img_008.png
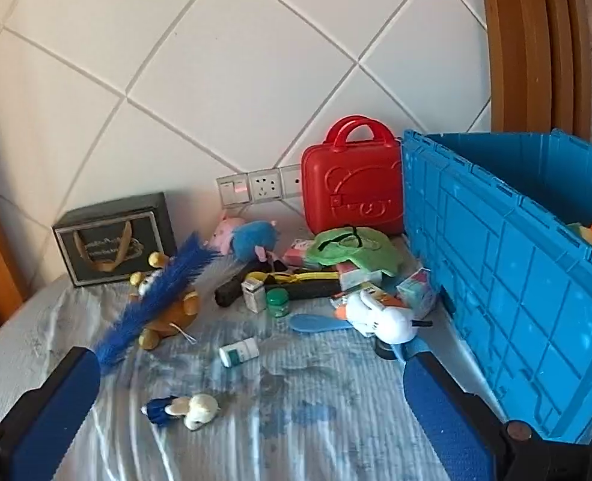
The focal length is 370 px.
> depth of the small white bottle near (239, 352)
The camera is 58.5 centimetres from the small white bottle near (239, 352).
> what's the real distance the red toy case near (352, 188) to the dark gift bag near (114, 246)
Straight line: 58.7 centimetres.
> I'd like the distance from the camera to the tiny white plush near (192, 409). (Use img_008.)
46.5 centimetres.
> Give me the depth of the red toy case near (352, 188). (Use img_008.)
Estimated at 86.2 centimetres.
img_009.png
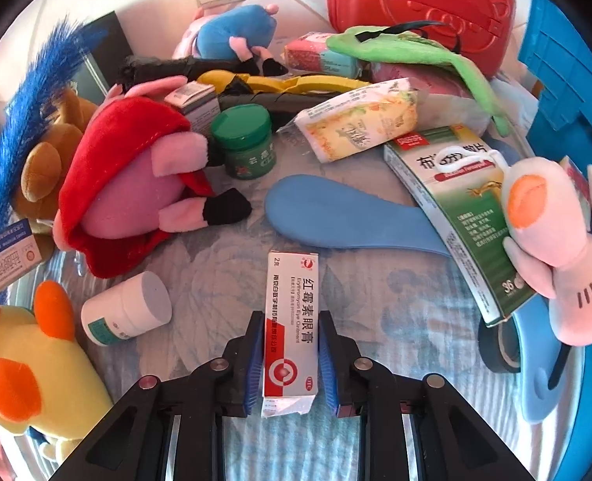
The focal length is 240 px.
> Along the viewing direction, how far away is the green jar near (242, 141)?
I'd say 14.0 centimetres.
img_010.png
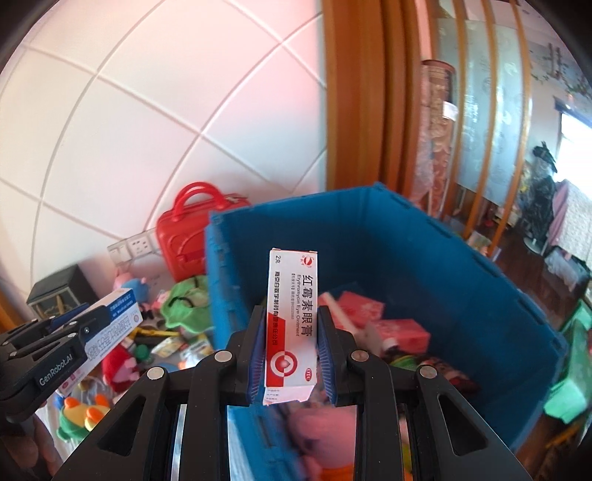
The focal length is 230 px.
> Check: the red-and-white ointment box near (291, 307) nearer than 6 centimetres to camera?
No.
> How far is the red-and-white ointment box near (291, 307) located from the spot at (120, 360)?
roughly 54.3 centimetres
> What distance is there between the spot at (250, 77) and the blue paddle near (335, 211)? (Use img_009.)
My estimate is 13.8 centimetres.
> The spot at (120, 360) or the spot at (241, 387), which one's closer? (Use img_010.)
The spot at (241, 387), I think.
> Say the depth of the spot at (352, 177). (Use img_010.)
Maybe 84.9 centimetres.
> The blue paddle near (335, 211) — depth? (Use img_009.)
15.5 centimetres or so.
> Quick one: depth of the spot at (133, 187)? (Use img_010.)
Around 56.5 centimetres.
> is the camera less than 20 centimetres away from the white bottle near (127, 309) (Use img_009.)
Yes.
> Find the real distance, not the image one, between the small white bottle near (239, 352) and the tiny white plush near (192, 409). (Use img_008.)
Estimated: 14.1 centimetres.
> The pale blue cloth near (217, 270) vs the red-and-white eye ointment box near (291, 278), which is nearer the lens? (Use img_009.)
Looks like the red-and-white eye ointment box.
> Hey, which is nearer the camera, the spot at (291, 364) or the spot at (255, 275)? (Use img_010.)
It looks like the spot at (291, 364) is nearer.
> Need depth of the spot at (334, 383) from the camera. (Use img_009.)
I'd estimate 7.2 centimetres.
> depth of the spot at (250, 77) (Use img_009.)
Somewhere near 17.0 centimetres.
